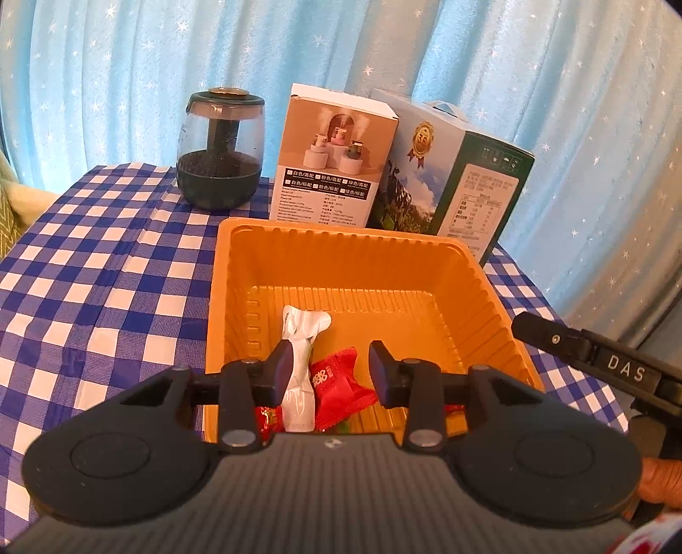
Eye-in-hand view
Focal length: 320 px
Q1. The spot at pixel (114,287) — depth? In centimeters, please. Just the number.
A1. 27.2

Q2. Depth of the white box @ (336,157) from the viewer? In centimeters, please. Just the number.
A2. 37.3

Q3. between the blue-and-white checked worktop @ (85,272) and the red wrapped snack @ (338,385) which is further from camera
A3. blue-and-white checked worktop

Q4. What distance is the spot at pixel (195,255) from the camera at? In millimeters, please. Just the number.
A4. 347

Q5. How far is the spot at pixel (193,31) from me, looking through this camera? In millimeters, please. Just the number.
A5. 497

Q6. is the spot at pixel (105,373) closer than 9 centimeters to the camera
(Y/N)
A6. N

